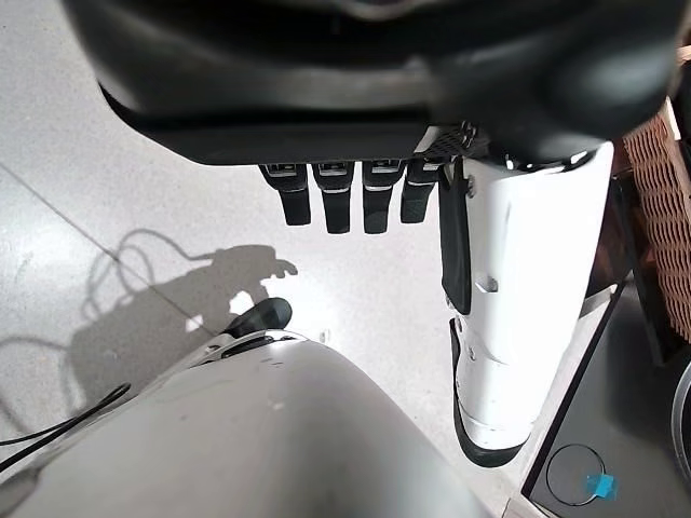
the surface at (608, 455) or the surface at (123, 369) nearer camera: the surface at (123, 369)
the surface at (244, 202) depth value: 0.58m
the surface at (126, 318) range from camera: 0.53m
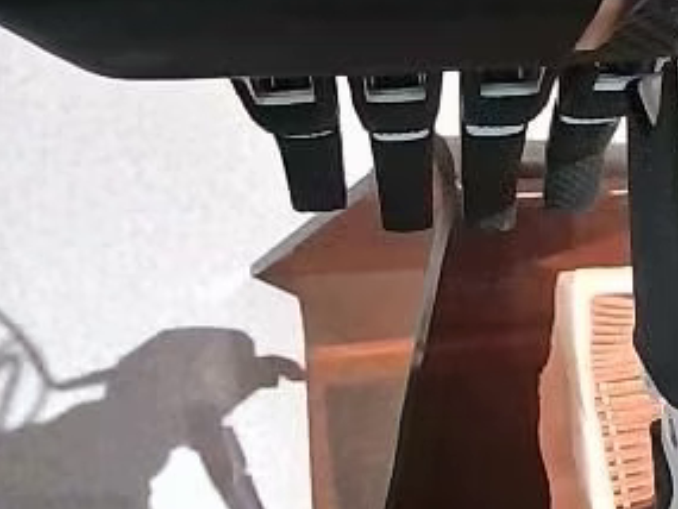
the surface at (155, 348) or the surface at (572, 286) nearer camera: the surface at (572, 286)
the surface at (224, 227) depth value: 0.66m
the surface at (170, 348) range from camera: 0.61m
